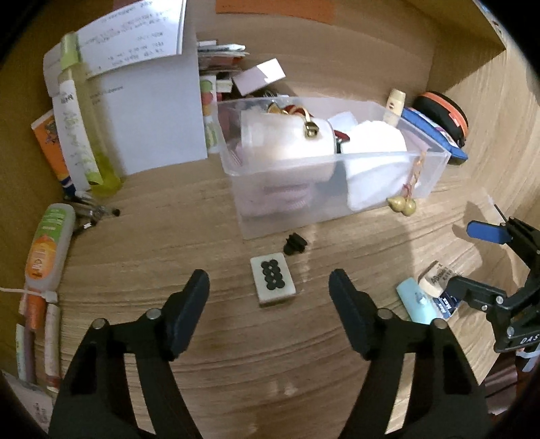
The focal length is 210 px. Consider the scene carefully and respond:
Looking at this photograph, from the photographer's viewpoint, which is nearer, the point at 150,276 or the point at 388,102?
the point at 150,276

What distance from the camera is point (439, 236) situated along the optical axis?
18.4 cm

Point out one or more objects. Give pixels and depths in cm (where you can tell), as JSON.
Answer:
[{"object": "orange-labelled tube", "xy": [49, 250]}, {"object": "clear plastic bin", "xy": [338, 162]}, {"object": "tall yellow-green bottle", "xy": [81, 118]}, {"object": "small black clip", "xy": [295, 244], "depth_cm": 16.6}, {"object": "small box", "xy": [260, 75], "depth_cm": 24.5}, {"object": "pale pink purse", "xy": [287, 141], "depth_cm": 12.8}]

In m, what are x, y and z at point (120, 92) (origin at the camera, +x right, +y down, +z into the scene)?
(-0.175, -0.148, 0.162)

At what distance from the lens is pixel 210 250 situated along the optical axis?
166 millimetres

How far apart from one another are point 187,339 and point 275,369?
0.222 feet

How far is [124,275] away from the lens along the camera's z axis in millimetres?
141

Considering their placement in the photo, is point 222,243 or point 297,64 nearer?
point 222,243

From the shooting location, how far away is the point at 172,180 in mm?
228

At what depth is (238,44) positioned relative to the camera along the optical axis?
250 millimetres

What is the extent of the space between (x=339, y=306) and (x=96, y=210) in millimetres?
254

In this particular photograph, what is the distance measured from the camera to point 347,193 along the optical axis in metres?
0.172

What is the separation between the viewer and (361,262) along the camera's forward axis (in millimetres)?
163

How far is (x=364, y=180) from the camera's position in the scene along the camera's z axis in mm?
165

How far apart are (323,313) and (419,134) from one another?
0.831 ft

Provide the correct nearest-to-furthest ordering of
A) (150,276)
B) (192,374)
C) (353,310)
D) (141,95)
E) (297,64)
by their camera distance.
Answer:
(353,310) < (192,374) < (150,276) < (141,95) < (297,64)

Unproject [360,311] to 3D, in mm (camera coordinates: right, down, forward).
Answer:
(37, 38, 73)

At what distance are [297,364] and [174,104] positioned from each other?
276 millimetres
